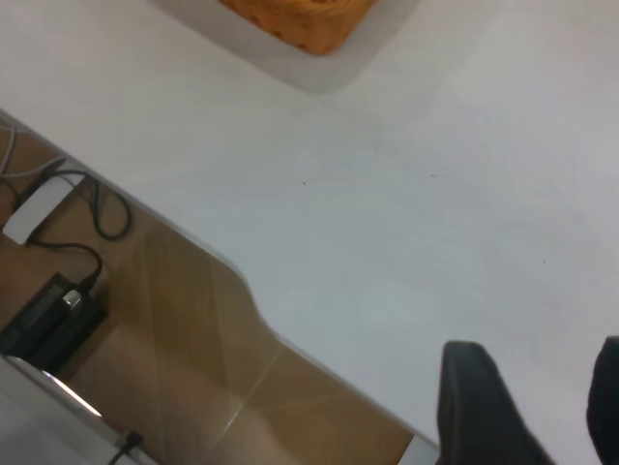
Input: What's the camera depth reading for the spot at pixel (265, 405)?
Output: 1.23 metres
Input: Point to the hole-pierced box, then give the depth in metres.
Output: not in the image
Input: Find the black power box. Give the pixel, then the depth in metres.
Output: (54, 311), 1.22 metres
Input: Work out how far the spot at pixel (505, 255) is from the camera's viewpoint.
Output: 0.45 metres
